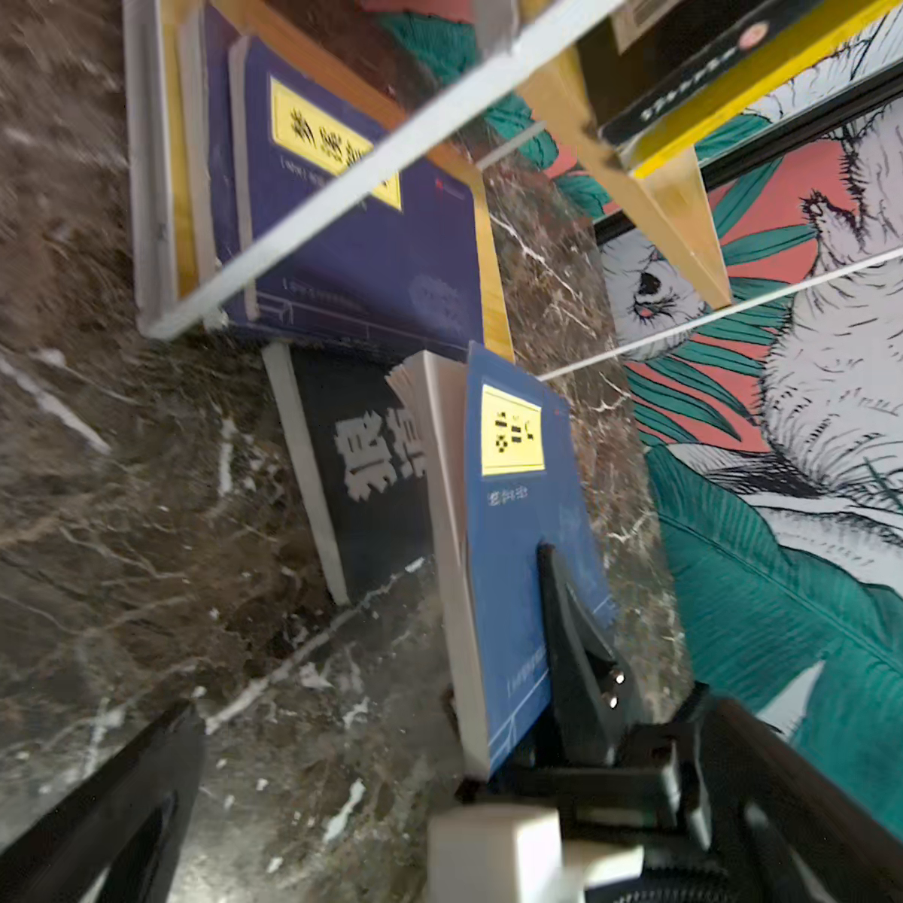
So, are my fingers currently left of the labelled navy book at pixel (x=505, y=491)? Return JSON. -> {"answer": true}
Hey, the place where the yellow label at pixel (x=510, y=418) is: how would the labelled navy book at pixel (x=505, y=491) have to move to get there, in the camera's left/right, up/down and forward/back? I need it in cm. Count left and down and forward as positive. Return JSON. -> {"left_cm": -0.3, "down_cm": -2.8, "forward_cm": 1.1}
